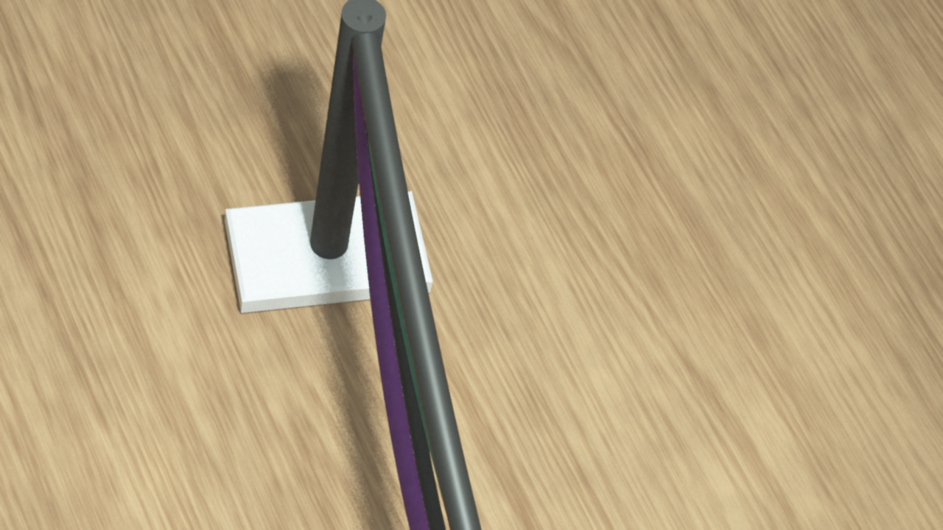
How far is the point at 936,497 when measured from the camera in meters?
1.131

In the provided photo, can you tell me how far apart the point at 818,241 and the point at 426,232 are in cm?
21.6

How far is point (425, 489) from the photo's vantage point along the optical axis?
0.952m

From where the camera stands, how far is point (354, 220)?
1.156m

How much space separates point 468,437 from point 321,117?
0.208 meters

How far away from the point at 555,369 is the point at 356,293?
0.110 meters

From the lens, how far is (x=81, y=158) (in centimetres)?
117.1

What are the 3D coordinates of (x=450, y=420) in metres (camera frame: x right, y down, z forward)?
(-0.009, 0.064, 0.910)

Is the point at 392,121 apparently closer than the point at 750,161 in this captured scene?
Yes

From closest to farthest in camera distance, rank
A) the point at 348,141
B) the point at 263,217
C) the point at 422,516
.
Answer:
the point at 422,516 < the point at 348,141 < the point at 263,217

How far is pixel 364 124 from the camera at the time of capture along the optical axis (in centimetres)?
100.7

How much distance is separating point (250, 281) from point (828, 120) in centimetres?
35.1

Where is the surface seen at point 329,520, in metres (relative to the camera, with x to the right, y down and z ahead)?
(-0.069, 0.125, 1.078)

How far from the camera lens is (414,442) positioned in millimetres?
961

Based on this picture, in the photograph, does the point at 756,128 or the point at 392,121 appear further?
the point at 756,128

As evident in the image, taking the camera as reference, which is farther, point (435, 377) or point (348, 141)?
point (348, 141)

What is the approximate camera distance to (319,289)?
44.52 inches

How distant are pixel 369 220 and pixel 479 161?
20.0 centimetres

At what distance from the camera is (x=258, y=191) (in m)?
1.175

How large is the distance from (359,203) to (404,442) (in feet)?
0.656

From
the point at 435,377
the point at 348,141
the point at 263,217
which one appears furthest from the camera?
the point at 263,217

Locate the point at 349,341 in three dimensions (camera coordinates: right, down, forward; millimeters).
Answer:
(-62, 39, 1133)

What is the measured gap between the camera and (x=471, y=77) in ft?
4.054
